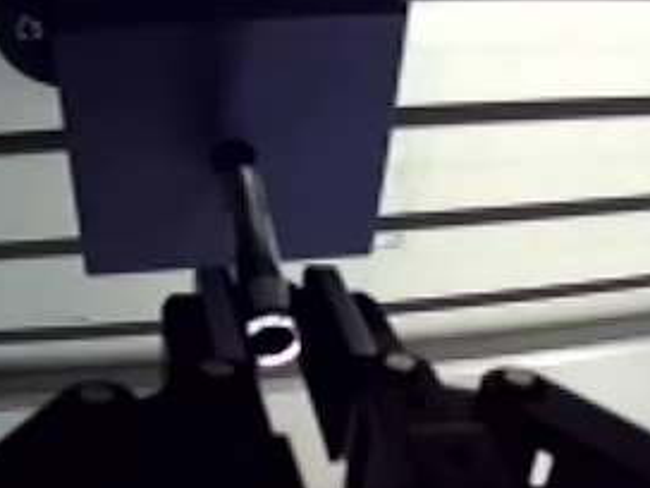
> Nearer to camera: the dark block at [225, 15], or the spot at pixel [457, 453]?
the spot at pixel [457, 453]
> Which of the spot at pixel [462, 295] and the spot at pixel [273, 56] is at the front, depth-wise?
the spot at pixel [273, 56]
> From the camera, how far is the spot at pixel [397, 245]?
13.7in
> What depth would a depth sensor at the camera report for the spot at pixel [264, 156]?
8.2in
